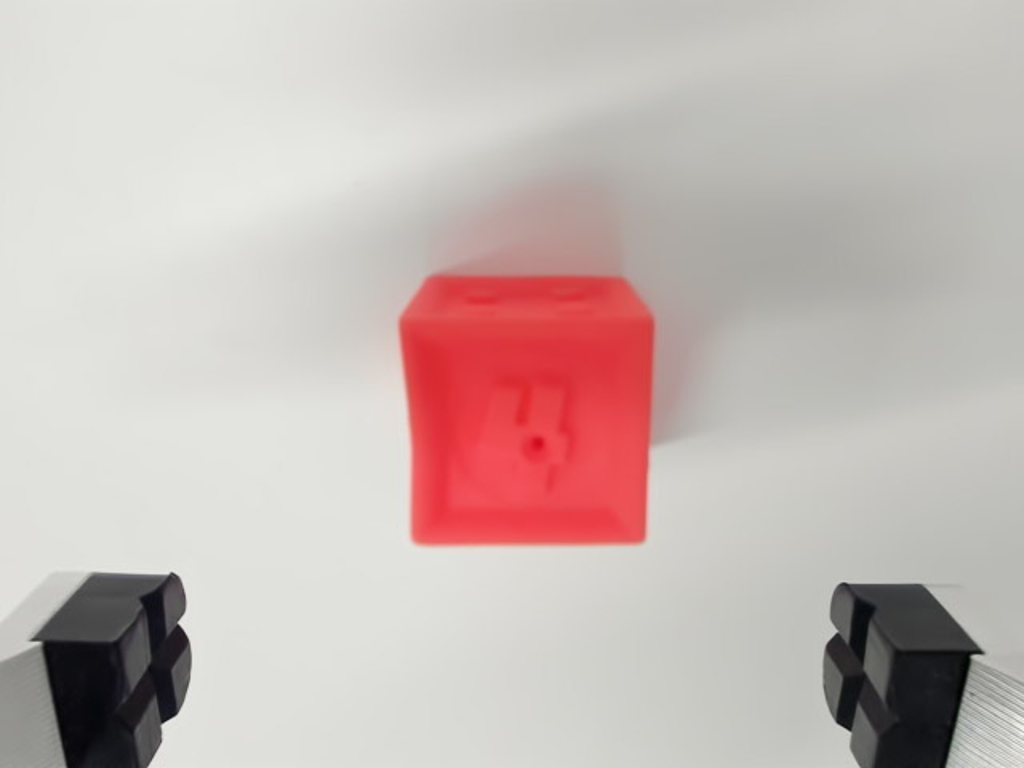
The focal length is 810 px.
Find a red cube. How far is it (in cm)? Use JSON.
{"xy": [528, 368], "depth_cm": 17.6}
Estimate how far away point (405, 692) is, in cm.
26.0
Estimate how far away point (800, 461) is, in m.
0.234
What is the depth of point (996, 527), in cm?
23.9
